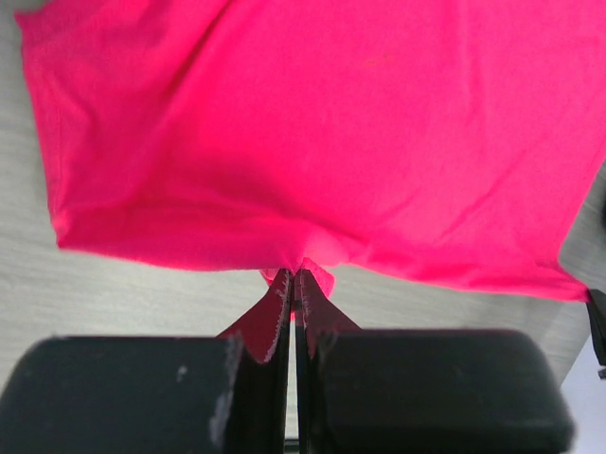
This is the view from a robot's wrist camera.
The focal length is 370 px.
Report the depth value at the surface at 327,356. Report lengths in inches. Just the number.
1.5
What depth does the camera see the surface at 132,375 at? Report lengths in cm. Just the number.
3.2
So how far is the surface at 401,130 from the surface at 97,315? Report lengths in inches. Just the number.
11.4
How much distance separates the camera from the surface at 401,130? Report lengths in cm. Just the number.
33.4
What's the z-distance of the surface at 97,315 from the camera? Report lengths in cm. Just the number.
27.0
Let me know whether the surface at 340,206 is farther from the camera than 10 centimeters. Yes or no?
yes
